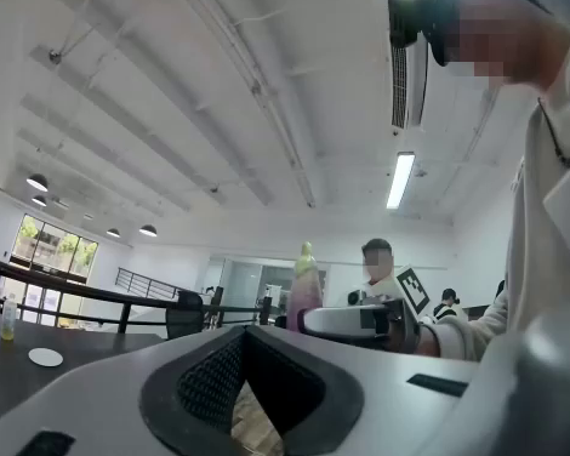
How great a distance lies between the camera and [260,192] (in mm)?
4157

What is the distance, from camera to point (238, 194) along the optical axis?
4.49 metres

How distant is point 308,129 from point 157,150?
2956mm

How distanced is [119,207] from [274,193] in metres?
5.80

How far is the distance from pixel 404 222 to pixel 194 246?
543.9 cm

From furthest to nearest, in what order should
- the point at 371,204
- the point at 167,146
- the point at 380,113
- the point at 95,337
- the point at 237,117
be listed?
the point at 371,204
the point at 167,146
the point at 237,117
the point at 380,113
the point at 95,337

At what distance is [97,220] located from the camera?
4.59 meters

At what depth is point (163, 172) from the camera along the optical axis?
3.85m

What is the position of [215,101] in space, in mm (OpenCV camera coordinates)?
(-905, -1822, 2183)

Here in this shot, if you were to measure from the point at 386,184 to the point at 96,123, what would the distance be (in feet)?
18.94

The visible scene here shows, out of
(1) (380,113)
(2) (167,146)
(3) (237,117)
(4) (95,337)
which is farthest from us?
(2) (167,146)

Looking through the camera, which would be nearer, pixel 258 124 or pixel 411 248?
pixel 258 124

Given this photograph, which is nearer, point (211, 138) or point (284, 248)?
point (211, 138)

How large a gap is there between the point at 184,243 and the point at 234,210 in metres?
2.02

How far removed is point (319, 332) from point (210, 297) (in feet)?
14.66

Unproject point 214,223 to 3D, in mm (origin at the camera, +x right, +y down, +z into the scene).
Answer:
(-2091, -138, 5149)

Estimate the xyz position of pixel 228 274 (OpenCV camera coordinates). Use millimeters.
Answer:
(-1952, 1660, 6094)

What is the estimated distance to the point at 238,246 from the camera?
4633 millimetres

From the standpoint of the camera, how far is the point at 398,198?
2.57m

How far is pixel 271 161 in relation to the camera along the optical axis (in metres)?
3.33

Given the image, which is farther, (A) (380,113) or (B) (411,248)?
(B) (411,248)

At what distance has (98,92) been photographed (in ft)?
5.53

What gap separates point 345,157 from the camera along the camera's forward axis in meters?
2.86
